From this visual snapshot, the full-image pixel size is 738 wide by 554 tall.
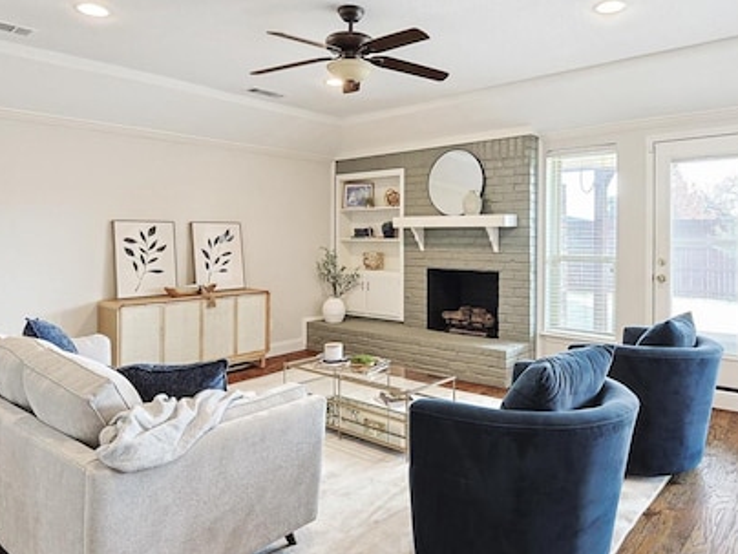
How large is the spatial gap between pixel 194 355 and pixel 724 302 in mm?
4517

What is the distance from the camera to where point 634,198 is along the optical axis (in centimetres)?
462

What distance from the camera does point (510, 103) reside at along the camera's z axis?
15.7 feet

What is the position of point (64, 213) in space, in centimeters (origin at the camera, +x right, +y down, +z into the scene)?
(-252, -55, 495)

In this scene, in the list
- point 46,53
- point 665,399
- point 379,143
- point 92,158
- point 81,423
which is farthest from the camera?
point 379,143

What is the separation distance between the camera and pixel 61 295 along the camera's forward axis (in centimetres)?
498

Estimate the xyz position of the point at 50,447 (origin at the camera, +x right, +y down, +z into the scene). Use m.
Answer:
(-1.02, 0.54, 1.97)

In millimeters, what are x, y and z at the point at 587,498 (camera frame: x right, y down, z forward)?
(768, 771, 1985)

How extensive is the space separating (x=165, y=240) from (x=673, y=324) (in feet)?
14.4

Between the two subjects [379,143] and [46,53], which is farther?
[379,143]

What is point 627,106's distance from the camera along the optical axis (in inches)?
172

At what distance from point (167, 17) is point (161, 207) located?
2.46 meters

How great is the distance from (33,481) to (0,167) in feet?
11.2

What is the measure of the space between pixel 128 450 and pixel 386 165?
4945 mm

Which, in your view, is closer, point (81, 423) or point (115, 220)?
point (81, 423)

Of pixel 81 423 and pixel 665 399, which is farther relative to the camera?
pixel 665 399

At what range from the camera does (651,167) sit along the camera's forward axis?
4.50 metres

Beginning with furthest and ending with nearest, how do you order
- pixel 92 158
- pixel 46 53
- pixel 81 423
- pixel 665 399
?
pixel 92 158 → pixel 46 53 → pixel 665 399 → pixel 81 423

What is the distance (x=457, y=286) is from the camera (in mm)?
6179

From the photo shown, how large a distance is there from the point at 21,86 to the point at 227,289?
8.04 feet

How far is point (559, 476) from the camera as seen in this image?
1.93m

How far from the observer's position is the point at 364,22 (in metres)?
3.28

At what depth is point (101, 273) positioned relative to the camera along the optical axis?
17.1 ft
